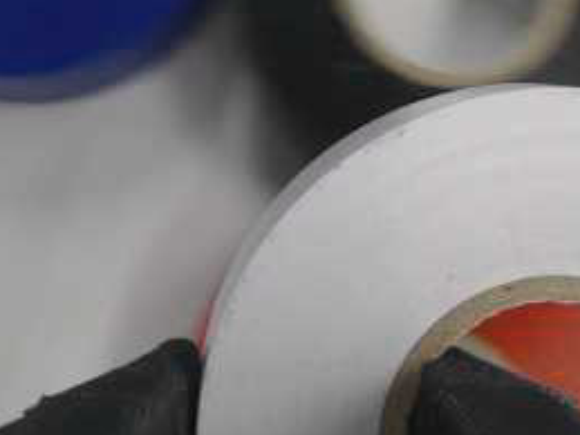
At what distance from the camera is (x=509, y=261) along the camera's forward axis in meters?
0.135

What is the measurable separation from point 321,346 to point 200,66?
118 millimetres

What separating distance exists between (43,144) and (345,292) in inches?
4.75

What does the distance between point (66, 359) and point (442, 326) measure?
0.383 ft

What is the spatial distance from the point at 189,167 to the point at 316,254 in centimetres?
11.1

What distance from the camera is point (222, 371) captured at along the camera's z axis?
0.135m

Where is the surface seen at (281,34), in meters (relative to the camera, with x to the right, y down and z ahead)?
(-0.001, -0.028, 0.226)

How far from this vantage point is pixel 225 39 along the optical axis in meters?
0.245

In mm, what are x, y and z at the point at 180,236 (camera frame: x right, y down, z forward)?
(-19, 3, 241)

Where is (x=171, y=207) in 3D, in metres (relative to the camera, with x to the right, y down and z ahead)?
(-0.020, -0.002, 0.242)

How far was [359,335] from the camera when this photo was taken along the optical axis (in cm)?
13.5

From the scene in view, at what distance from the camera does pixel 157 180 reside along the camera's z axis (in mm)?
242

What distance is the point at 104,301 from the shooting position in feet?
0.786

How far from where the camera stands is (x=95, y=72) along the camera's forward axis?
23.2cm

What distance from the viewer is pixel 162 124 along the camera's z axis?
0.800 feet

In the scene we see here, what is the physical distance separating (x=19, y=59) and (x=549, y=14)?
8.4 centimetres

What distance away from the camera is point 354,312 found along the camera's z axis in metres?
0.135

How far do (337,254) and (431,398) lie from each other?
0.017 meters
